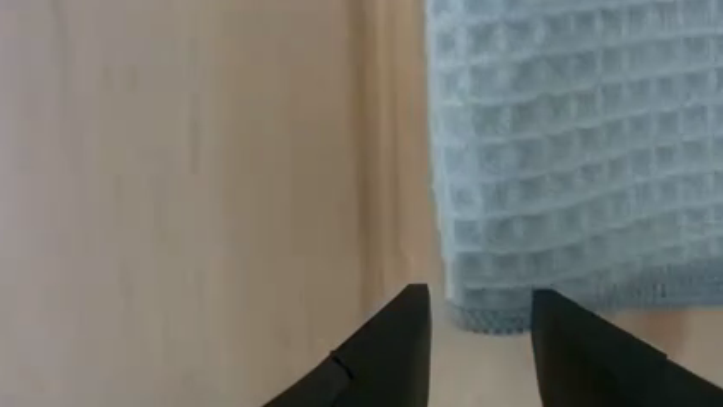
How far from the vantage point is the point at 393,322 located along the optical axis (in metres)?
0.088

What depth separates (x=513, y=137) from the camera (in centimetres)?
10.9

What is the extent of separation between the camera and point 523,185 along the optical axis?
0.365 feet

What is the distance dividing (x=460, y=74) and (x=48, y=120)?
0.083m

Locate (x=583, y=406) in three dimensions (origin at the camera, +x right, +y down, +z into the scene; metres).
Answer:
(0.032, 0.029, 0.075)

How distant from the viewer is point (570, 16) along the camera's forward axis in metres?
0.104

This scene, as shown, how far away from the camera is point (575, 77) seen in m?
0.107

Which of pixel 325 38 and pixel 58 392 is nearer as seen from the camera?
pixel 325 38

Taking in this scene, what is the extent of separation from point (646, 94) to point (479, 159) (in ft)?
0.123

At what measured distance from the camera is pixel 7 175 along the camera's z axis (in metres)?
0.123

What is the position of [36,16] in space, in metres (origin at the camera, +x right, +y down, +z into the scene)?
(-0.062, -0.036, 0.115)

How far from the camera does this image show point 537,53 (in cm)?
10.5

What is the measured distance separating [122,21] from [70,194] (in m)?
0.037

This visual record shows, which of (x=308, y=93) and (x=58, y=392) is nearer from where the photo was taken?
(x=308, y=93)

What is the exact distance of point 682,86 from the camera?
0.108m

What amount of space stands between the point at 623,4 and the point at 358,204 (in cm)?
6.8

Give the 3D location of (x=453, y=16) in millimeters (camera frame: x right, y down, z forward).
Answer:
(18, -36, 105)

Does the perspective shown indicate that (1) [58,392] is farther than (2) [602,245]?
Yes

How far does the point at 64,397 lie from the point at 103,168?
0.056 meters

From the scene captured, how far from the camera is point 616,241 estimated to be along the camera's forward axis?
0.115 metres
